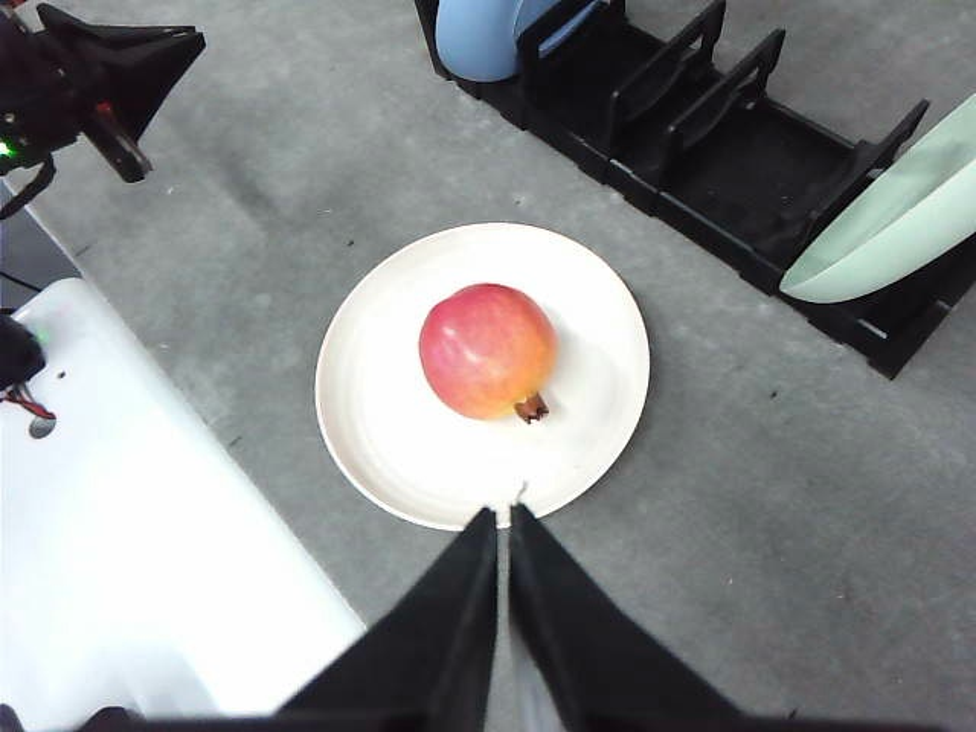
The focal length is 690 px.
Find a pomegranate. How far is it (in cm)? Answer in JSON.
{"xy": [485, 336], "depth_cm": 37.3}
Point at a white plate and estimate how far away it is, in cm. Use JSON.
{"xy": [429, 464], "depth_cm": 40.9}
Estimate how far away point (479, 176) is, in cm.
50.7
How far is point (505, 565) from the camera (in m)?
0.36
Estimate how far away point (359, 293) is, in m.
0.45
